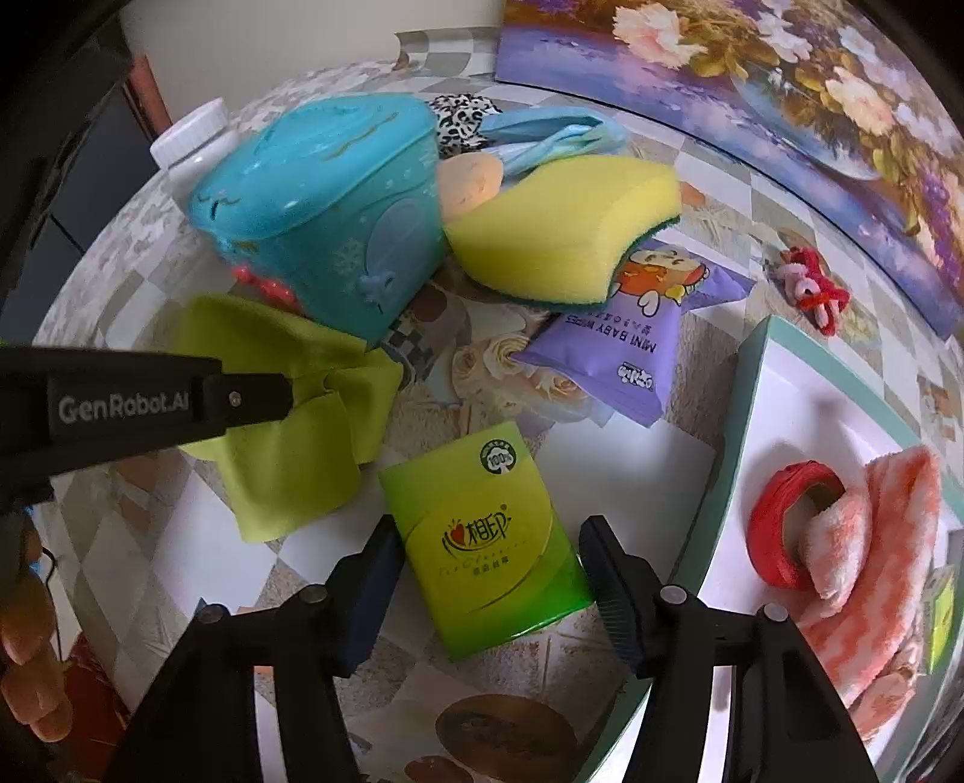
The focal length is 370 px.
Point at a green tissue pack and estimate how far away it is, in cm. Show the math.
Location: (493, 561)
Edges: (413, 568), (553, 511)
Span in pixels = sqrt((553 - 413)**2 + (568 - 511)**2) = 151 px
Actual span ~ 4.4 cm
Distance = focal length * actual span / span in pixels = 370 * 4.4 / 151 = 10.8 cm
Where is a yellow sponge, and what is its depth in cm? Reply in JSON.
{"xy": [550, 240], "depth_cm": 11.9}
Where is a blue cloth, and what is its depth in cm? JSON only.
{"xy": [564, 131], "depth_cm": 13.2}
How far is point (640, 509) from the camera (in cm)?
12.5
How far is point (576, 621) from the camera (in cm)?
11.3
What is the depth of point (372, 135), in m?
0.080
